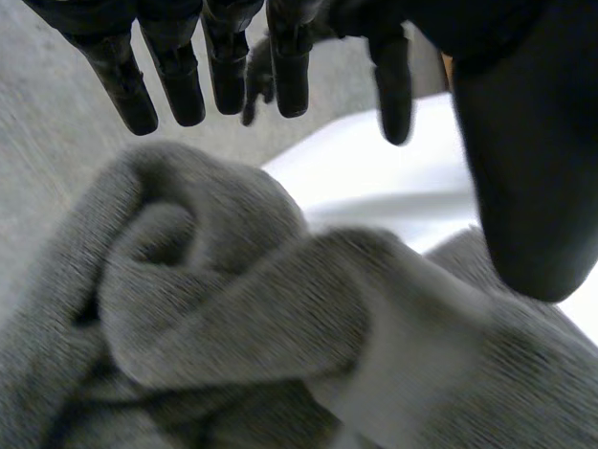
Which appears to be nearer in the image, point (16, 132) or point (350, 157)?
point (16, 132)

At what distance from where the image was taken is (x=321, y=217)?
555 millimetres

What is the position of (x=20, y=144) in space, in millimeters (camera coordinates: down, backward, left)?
(-126, -587, 437)

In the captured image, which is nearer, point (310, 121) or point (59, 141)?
point (59, 141)

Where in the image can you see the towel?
(232, 313)

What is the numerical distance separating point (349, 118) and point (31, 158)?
27.58 inches

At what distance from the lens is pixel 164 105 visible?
2.364ft

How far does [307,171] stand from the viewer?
73.1 cm

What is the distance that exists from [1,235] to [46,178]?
0.110 meters

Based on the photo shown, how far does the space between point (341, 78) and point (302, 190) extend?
49.8cm

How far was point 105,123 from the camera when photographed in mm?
661

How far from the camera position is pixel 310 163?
0.770 m

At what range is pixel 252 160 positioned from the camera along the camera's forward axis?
85.2 cm

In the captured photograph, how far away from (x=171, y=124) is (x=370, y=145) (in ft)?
1.291

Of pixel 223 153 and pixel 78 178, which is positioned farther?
pixel 223 153

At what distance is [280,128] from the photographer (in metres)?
0.899

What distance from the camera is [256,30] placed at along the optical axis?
84.3 cm

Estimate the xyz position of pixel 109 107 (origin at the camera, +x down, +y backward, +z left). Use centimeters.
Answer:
(-20.6, -66.3, 33.5)
